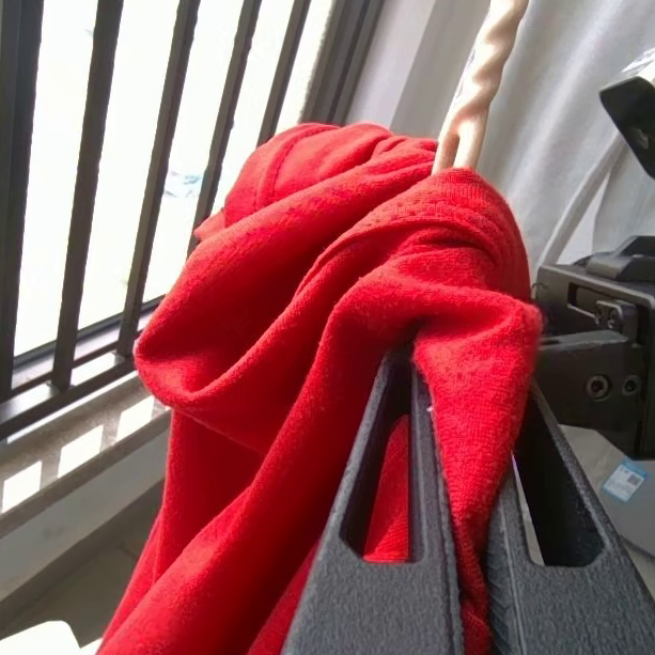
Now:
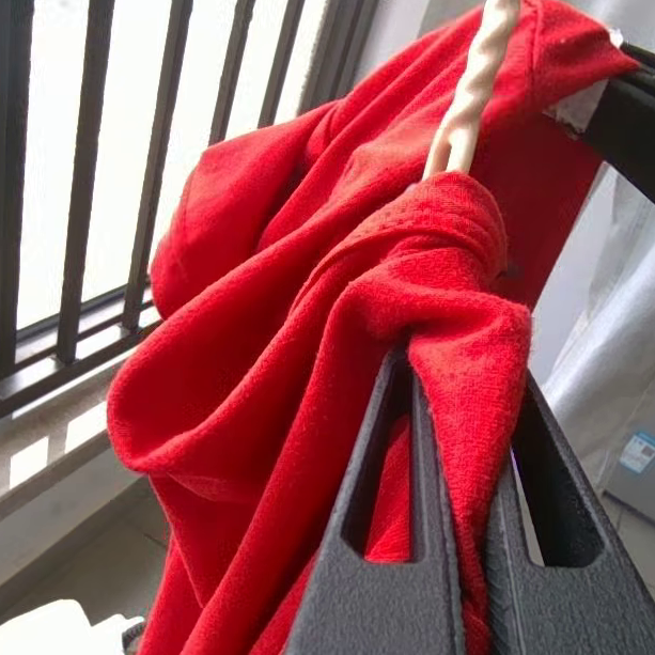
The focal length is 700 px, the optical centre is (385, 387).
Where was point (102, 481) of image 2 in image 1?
[92, 506]
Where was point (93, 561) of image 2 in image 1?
[82, 585]
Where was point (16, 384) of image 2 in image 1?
[12, 409]
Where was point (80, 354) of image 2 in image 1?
[75, 380]
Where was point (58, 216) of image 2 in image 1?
[57, 247]
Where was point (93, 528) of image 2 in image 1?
[84, 552]
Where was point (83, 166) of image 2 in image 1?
[83, 200]
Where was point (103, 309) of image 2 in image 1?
[98, 336]
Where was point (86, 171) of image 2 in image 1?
[85, 205]
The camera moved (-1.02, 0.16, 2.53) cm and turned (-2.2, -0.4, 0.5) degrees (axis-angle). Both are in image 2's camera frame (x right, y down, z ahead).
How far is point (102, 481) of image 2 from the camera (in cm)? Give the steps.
Same point in image 1: (92, 506)
Lens distortion: small
Without the rotation = (92, 506) rotated by (2.2, 0.4, -0.5) degrees = (100, 481)
Disparity in x = 100 - 102 = -2 px, too small to triangulate
Estimated depth ≈ 103.8 cm
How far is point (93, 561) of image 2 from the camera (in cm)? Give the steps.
Same point in image 1: (82, 585)
Lens distortion: small
Without the rotation = (82, 585) rotated by (2.2, 0.4, -0.5) degrees = (92, 558)
Disparity in y = 558 - 561 = -3 px, too small to triangulate
Estimated depth ≈ 109.0 cm
